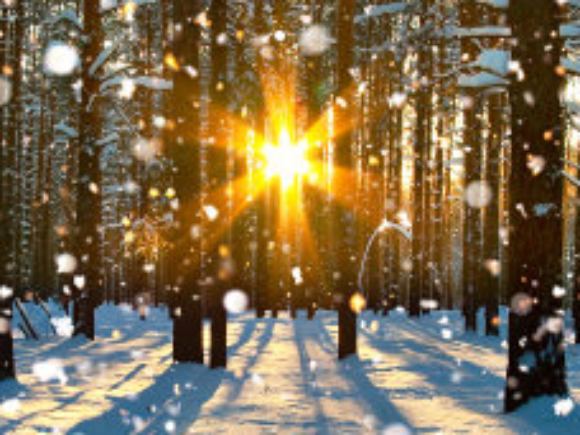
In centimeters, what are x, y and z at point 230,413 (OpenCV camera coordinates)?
(-70, 229, 963)

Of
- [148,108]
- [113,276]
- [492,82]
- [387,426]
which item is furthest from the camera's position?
[113,276]

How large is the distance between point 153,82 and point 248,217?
13980mm

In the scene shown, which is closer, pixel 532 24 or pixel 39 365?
pixel 532 24

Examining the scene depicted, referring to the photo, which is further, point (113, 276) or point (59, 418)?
point (113, 276)

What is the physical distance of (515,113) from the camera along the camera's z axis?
992 centimetres

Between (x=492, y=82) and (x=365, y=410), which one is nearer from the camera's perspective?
(x=365, y=410)

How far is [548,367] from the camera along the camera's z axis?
943 centimetres

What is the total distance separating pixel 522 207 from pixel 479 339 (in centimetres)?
1184

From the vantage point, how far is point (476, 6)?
2365 centimetres

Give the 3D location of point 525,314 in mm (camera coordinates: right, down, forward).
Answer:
(2650, 1105, 9453)

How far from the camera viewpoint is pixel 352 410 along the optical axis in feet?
32.4

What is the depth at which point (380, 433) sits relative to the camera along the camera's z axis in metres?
8.48

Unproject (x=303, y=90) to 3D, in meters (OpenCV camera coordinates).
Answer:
(0.46, -4.18, 28.97)

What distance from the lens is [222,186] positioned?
16624 mm

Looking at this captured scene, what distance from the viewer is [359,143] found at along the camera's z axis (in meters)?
37.0

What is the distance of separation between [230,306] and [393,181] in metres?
9.60

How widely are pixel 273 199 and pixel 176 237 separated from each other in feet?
74.2

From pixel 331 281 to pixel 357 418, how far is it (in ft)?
74.9

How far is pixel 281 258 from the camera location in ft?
118

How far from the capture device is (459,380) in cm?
1265

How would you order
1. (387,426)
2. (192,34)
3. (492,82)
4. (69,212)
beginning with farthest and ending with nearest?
(69,212) → (492,82) → (192,34) → (387,426)

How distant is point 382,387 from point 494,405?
2008 mm
